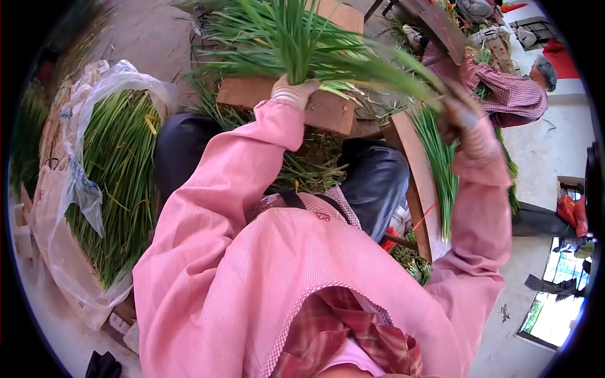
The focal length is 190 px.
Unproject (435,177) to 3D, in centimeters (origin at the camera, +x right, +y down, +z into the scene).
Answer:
(41.9, -4.5, 51.5)

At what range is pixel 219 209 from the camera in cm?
23.4

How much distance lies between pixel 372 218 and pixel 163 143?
1.552ft

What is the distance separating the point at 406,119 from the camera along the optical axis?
48.2 centimetres

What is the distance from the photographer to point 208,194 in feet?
0.719

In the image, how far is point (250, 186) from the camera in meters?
0.254

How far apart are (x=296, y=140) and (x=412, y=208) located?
0.503 metres

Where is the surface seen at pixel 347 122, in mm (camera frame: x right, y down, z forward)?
(112, -182, 476)

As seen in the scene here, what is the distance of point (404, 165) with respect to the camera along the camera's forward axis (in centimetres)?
45.6

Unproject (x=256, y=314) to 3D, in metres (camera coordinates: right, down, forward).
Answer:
(-0.041, 0.103, 0.136)

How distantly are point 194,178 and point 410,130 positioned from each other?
55.2 cm

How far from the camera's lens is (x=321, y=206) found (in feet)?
1.254

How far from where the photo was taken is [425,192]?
0.519 m

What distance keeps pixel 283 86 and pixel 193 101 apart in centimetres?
62.6

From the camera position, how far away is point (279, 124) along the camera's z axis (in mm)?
274

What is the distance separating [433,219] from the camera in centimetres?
53.9
